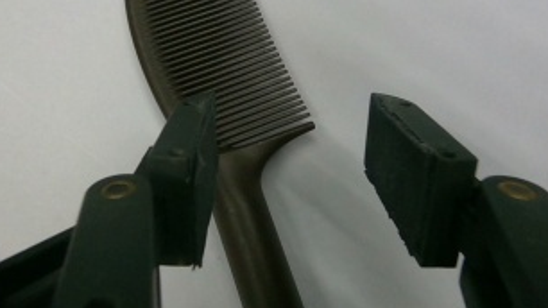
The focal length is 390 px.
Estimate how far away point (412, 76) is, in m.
0.149
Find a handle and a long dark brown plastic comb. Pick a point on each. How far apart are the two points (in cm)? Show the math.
Handle: at (264, 278), depth ≈ 12.9 cm
Long dark brown plastic comb: at (205, 49), depth ≈ 15.4 cm
Offset in the image plane ≈ 8.2 cm
Depth offset = 15.4 - 12.9 = 2.5 cm
Total distance = √(offset in the image plane² + depth offset²) = √(8.2² + 2.5²) = 8.6 cm
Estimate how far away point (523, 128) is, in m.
0.142
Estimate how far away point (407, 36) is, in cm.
15.2
